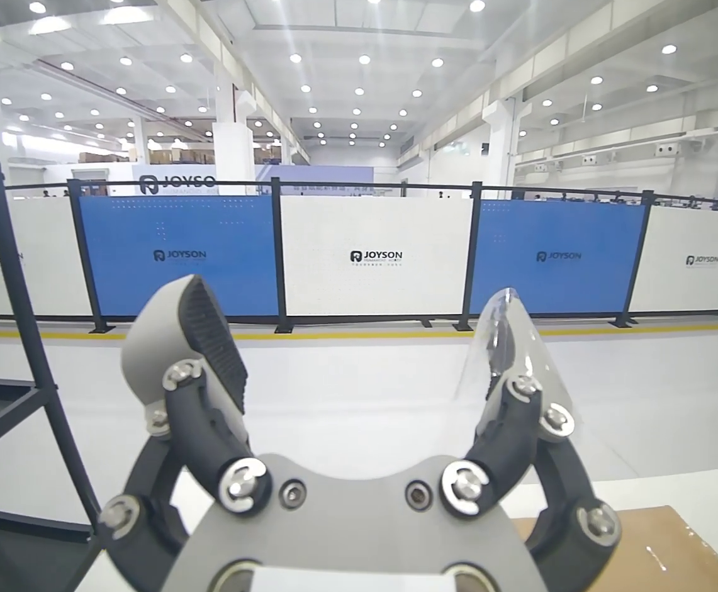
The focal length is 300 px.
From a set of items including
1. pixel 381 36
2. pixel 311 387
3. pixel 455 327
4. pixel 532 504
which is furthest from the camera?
pixel 381 36

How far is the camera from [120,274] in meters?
2.195

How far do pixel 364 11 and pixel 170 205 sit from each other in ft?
20.212

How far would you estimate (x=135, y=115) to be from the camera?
7010 mm

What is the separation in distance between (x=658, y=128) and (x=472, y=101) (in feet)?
13.479

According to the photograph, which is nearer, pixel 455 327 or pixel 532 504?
pixel 532 504

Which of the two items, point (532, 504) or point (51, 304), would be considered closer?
point (532, 504)

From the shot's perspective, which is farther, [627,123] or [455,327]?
[627,123]

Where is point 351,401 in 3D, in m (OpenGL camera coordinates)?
(-0.039, -0.573, -1.647)

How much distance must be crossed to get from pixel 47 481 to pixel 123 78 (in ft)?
28.065

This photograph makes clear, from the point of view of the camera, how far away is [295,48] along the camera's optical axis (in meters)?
6.382

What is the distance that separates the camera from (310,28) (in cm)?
582.5

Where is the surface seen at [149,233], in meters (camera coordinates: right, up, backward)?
(-1.537, 0.456, -2.117)

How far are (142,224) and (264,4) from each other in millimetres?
5978

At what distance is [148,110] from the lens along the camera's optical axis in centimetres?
709.0

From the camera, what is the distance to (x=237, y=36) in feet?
19.094

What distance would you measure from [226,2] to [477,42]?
17.041 ft

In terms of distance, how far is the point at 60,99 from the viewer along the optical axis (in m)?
6.428

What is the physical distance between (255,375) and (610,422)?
194.2cm

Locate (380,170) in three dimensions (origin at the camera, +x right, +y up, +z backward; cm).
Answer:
(58.4, 338.8, -796.3)

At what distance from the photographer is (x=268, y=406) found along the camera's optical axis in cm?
159.6

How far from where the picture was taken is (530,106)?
6.962 meters

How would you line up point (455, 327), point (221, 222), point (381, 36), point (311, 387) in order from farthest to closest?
point (381, 36) → point (455, 327) → point (221, 222) → point (311, 387)
